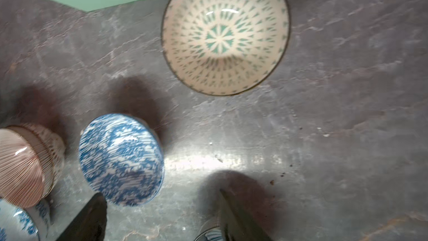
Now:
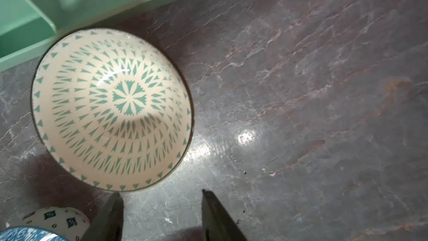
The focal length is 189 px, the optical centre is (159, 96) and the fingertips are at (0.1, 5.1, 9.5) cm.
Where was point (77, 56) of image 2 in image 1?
out of view
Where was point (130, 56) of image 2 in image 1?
[233, 2]
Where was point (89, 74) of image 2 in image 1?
[196, 11]
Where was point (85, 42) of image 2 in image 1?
out of view
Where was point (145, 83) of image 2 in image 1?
[236, 28]
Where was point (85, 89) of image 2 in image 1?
[189, 23]
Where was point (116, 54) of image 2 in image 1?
out of view
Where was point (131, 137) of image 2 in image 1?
[214, 69]
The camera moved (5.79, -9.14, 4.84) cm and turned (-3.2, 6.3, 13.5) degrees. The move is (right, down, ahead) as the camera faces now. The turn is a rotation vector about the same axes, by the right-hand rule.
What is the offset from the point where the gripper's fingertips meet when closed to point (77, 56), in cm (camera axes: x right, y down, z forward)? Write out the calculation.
In image 1: out of view, so can't triangulate
Depth by eye ≈ 14.3 cm
Right of the camera ≈ -6.3 cm
Down from the camera ≈ -2.9 cm
Offset = (right, down, depth) - fingertips = (-6.3, -2.9, 14.3) - (0.1, 5.1, 9.5) = (-6.4, -8.0, 4.8) cm
Would closing now pinch that exact spot? no
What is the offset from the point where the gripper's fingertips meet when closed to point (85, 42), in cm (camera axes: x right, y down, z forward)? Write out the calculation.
In image 1: out of view, so can't triangulate
Depth by eye ≈ 13.1 cm
Right of the camera ≈ -5.2 cm
Down from the camera ≈ -3.5 cm
Offset = (right, down, depth) - fingertips = (-5.2, -3.5, 13.1) - (0.1, 5.1, 9.5) = (-5.3, -8.6, 3.6) cm
Would closing now pinch that exact spot? no
